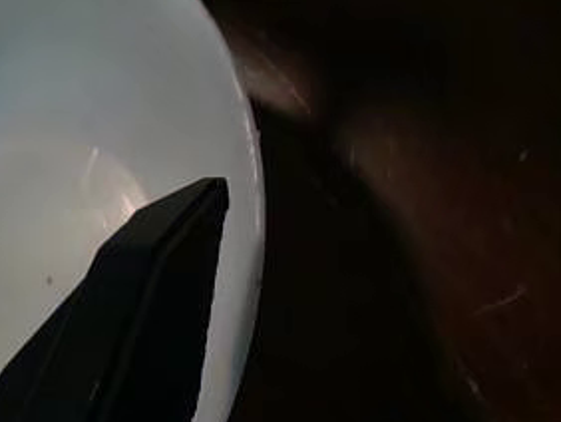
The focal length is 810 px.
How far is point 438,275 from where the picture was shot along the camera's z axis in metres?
0.157

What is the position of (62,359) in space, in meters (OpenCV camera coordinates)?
(-0.019, 0.013, 0.078)

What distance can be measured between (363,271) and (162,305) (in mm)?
82

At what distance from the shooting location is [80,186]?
0.187m

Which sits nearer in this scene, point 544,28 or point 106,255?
point 106,255

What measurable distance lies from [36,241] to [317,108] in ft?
0.225

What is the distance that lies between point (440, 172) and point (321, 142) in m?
0.027

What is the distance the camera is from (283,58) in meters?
0.184

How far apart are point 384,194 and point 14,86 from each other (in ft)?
0.295

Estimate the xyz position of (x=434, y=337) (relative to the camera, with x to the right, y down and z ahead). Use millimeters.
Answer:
(29, 24, 153)

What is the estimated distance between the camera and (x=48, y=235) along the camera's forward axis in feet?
0.617

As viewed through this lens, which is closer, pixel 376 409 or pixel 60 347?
pixel 60 347

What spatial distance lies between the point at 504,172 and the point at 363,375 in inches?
1.90

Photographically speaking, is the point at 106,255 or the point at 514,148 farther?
the point at 514,148

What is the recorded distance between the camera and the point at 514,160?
16.0 cm

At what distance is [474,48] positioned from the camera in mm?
170

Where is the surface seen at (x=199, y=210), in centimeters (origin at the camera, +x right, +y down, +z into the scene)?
(-1.0, 0.0, 10.5)

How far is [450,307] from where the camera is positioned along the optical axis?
0.154 metres

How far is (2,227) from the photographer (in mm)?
193

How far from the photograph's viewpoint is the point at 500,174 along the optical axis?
0.523 ft

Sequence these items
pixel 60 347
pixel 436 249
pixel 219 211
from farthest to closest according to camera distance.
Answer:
1. pixel 436 249
2. pixel 219 211
3. pixel 60 347

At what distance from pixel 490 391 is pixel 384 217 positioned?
0.128 feet

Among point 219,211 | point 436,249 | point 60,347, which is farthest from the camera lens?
point 436,249
